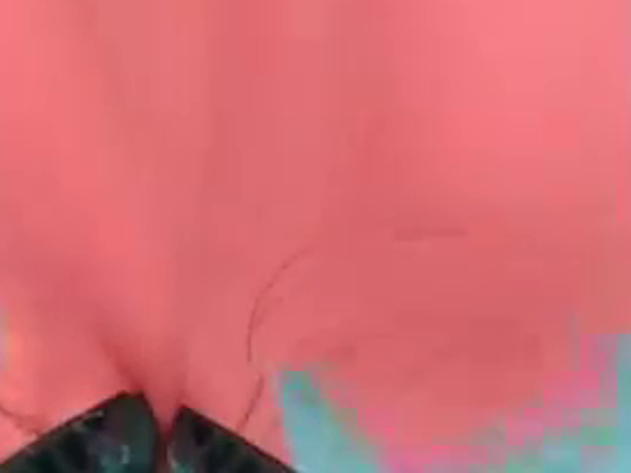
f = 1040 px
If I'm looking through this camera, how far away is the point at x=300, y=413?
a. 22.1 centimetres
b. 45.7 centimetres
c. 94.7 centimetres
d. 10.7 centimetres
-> a
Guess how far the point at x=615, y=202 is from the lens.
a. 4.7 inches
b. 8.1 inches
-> b
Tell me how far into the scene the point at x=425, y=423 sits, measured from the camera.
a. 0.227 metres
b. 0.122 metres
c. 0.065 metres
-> a
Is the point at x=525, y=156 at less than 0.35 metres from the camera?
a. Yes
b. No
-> a
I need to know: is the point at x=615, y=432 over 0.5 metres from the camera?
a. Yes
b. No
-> b
